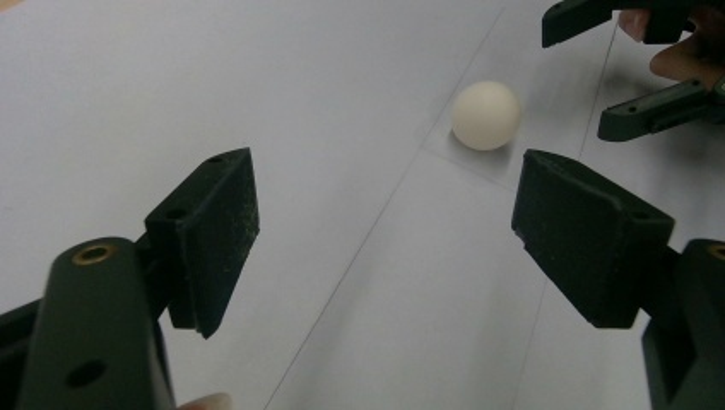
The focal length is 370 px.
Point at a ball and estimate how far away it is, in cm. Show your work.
Position in the image: (486, 117)
Edge pixels: (450, 116), (520, 116)
Apparent size = 520 - 450 = 70 px
True size ≈ 3.9 cm
Distance = focal length · true size / apparent size = 370 · 3.9 / 70 = 20.6 cm
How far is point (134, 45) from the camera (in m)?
0.256
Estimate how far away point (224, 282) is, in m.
0.087
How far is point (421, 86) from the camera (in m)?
0.262
